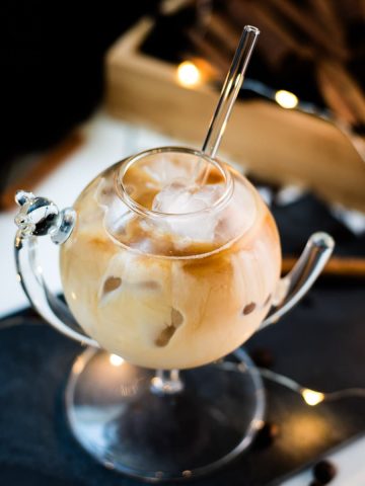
I need the width of the ice cube at <190, 206>.
1) 2.0 inches
2) 0.9 inches
Answer:
2
What length does the glass stem base at <163, 415> have?
1) 1.0 inches
2) 1.9 inches
3) 3.6 inches
Answer:
3
Depth-wise, which is further back, the ice cube at <190, 206> or the glass stem base at <163, 415>?
1) the ice cube
2) the glass stem base
Answer:
2
Teleop here, how wide is the glass handle at <29, 263> so I can set the jaws?
1) 4.1 inches
2) 1.0 inches
3) 2.0 inches
Answer:
2
the glass teapot cup at <164, 305> broader than 2 inches
1) No
2) Yes
Answer:
2
How wide should I open the fingers to get around the iced latte drink at <170, 260>?
1) 3.2 inches
2) 1.5 inches
Answer:
1
